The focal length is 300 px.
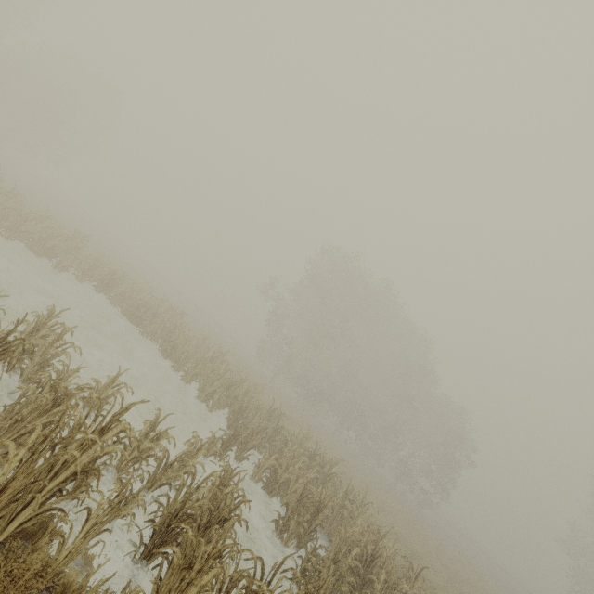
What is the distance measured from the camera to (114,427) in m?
4.13

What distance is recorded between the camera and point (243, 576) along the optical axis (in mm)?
4449

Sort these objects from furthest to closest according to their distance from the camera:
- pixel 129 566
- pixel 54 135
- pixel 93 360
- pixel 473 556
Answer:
pixel 54 135 → pixel 473 556 → pixel 93 360 → pixel 129 566

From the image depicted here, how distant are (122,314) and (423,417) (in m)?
32.0

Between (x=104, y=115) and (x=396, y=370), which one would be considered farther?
(x=104, y=115)

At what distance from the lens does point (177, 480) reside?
7199mm

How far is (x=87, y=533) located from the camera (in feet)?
12.3

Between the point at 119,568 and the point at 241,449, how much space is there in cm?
587

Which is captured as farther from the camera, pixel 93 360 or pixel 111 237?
pixel 111 237

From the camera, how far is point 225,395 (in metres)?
14.1

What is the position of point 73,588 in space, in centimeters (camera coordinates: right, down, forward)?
(-253, 331, 337)

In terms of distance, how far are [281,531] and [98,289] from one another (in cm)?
1524

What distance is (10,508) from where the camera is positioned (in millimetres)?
3178

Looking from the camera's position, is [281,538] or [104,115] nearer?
[281,538]

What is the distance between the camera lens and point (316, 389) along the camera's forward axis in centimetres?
2983

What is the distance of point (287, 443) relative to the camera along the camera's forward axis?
12922mm

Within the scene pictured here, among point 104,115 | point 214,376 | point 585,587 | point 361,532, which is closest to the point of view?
point 361,532

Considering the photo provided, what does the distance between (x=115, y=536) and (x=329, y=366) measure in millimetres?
28693

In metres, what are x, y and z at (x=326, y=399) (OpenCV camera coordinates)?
(2.94, 10.32, 29.89)

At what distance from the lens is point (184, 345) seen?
15.5 m
